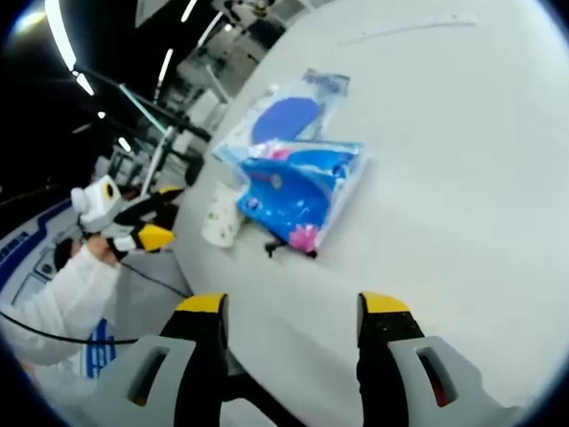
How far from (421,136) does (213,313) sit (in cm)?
21.0

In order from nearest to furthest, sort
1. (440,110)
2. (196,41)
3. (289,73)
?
(440,110) < (289,73) < (196,41)

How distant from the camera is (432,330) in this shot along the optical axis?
9.6 centimetres

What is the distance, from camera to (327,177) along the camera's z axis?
0.159m

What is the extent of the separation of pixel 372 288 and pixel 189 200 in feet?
1.817

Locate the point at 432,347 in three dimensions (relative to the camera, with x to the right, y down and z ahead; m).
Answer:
(0.051, 0.048, 0.045)

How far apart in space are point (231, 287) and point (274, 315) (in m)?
0.094

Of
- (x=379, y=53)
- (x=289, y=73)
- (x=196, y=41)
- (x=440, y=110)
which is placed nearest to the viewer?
(x=440, y=110)

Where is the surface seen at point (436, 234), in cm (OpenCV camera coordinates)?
(11.2, 1.7, 12.0)

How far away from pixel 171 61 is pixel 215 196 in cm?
512.7

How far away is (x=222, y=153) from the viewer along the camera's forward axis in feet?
0.920

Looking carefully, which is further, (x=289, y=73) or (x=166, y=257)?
(x=166, y=257)

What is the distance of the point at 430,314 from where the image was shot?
0.103 meters

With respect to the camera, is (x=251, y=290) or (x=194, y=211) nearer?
(x=251, y=290)

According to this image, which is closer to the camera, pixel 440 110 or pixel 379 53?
pixel 440 110

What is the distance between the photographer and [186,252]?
1.425ft

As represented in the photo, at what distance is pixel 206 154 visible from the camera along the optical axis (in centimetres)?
60.0

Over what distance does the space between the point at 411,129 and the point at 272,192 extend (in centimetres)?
15.9

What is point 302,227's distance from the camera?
17.6 cm

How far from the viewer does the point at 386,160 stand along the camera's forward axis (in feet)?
0.561

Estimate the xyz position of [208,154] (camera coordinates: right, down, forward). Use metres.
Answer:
(-0.237, -0.183, 0.584)

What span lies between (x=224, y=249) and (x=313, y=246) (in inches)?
7.75

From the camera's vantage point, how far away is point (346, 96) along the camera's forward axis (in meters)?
0.246
